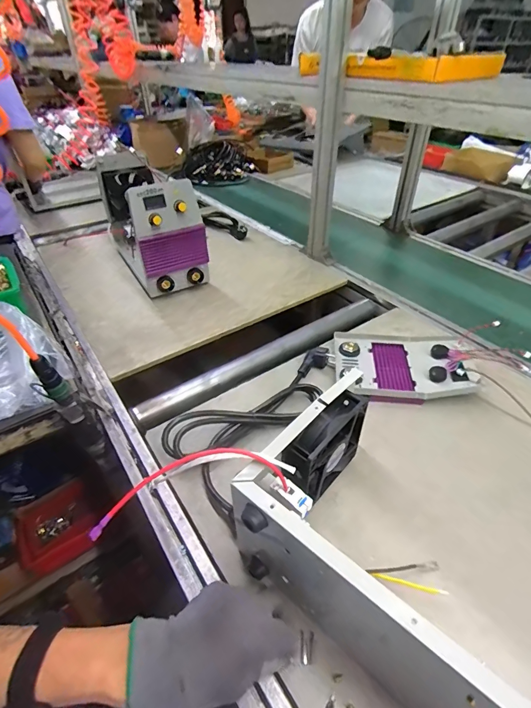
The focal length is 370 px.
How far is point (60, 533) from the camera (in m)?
0.771
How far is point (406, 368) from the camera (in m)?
0.632
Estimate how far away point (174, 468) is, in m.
0.343
